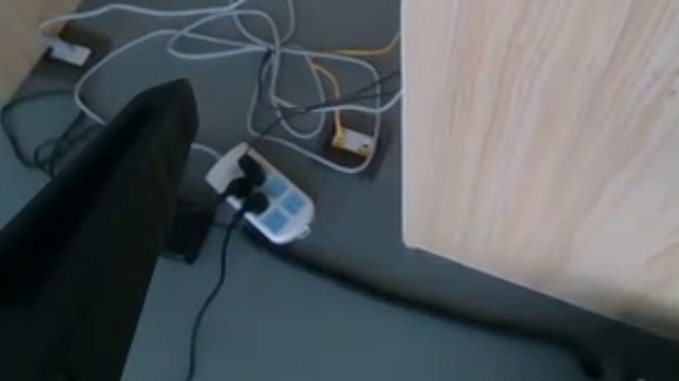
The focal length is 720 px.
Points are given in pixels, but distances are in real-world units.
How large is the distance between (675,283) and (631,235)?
109mm

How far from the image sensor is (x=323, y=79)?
1151mm

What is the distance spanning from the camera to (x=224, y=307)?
1.034 m

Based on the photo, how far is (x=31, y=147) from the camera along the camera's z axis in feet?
3.775

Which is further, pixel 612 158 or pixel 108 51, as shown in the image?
pixel 108 51

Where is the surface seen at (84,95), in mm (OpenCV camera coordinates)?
(-390, -151, 1175)

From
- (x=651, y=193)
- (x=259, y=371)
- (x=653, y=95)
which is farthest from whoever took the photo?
(x=259, y=371)

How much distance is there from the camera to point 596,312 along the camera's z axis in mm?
945

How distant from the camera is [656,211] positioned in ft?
2.140

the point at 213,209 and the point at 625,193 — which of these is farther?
the point at 213,209

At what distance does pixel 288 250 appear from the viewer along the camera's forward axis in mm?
1055

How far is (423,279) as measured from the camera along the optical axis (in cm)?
102.4

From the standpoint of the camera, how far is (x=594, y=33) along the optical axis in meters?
0.471

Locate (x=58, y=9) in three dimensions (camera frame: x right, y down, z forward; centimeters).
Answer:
(-44.5, -29.2, 120.5)

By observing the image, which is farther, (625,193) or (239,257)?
(239,257)

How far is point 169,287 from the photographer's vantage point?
105.4 cm

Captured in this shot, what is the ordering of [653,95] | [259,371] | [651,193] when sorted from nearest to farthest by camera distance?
[653,95] < [651,193] < [259,371]

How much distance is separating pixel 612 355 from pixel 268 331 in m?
0.461

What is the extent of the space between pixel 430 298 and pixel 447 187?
277 millimetres

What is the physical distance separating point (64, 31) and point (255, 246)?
49.1 cm

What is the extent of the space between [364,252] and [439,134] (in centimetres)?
39.4

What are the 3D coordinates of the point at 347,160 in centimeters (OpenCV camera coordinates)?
(1.5, -4.6, 110.0)

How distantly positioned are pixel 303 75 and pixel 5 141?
1.493 ft
